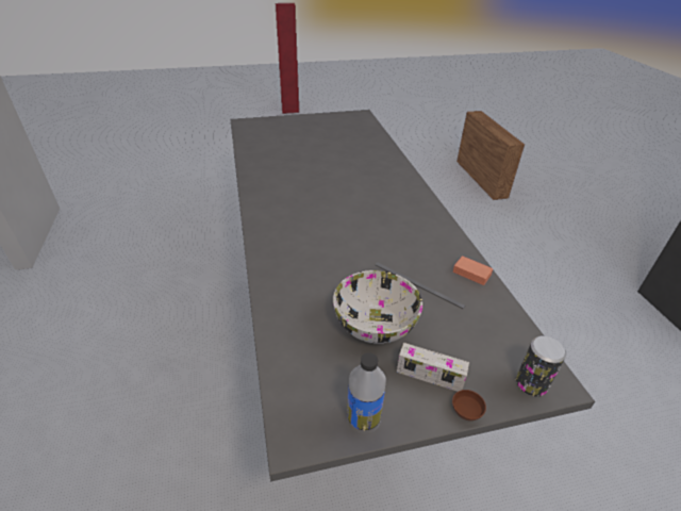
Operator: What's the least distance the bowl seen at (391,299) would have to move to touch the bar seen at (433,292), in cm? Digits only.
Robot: 10.0
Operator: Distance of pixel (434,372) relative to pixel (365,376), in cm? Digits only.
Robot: 22.0
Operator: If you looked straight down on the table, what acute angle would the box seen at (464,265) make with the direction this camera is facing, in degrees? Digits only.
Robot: 55
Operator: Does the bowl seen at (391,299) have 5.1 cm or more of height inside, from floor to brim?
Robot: yes
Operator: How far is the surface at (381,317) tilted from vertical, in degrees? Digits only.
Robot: 90
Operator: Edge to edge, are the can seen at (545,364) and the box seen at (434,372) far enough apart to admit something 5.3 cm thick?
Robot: yes
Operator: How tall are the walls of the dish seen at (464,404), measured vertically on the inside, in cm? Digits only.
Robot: 1.4
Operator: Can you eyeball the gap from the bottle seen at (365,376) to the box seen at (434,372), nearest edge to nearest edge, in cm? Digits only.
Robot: 10.2
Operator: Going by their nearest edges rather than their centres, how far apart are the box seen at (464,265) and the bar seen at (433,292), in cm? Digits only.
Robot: 10.2
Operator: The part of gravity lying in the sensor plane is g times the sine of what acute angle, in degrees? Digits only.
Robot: 51
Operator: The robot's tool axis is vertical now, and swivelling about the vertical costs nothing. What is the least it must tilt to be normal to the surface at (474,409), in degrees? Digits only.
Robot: 1
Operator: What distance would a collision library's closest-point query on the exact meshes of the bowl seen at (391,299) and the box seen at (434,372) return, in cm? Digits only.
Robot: 1.7
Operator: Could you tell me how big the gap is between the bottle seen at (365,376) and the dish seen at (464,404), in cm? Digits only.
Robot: 14.7
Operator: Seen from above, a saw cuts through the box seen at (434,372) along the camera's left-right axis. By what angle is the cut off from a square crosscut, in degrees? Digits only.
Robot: 70
